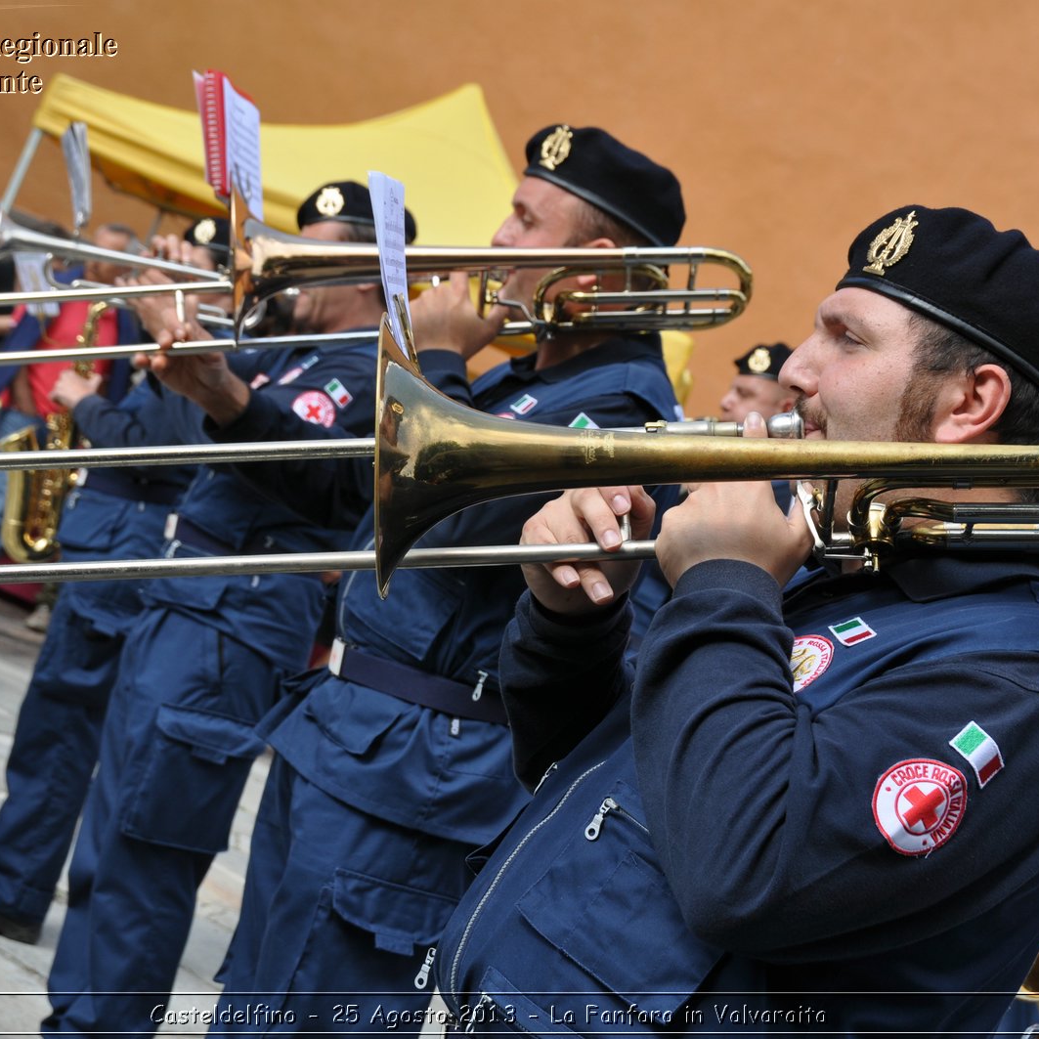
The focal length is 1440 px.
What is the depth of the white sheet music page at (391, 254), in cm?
171.3
